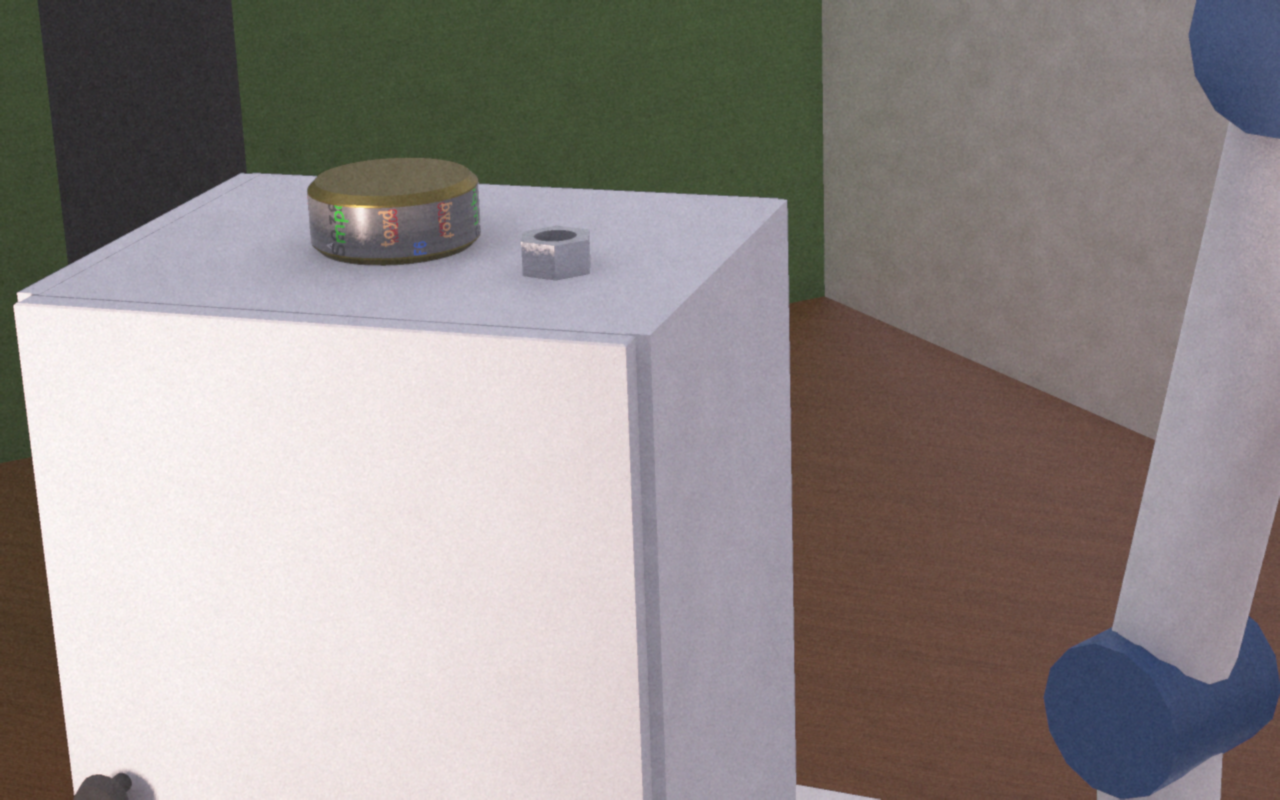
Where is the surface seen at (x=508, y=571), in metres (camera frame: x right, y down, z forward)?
(-0.060, 0.078, 1.122)

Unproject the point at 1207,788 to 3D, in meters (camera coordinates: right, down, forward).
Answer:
(0.330, 0.226, 1.429)

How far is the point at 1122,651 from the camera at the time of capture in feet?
4.56

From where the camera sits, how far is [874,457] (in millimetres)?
4652

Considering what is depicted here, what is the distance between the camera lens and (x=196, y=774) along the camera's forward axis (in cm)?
121.6

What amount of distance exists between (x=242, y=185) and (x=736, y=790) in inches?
16.85

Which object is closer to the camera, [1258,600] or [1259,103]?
[1259,103]

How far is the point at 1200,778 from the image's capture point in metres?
1.42

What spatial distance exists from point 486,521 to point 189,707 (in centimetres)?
19.9

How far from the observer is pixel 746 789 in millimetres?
1294

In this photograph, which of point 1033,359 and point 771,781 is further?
point 1033,359

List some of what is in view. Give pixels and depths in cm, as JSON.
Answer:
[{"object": "nut", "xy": [555, 252], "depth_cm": 115.8}]

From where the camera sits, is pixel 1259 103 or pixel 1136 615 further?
pixel 1136 615

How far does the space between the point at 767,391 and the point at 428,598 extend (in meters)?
0.23

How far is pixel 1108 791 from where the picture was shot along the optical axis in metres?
1.42

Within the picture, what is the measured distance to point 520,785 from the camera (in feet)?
3.80

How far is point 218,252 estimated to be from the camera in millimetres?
1230

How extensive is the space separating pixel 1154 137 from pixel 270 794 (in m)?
3.57
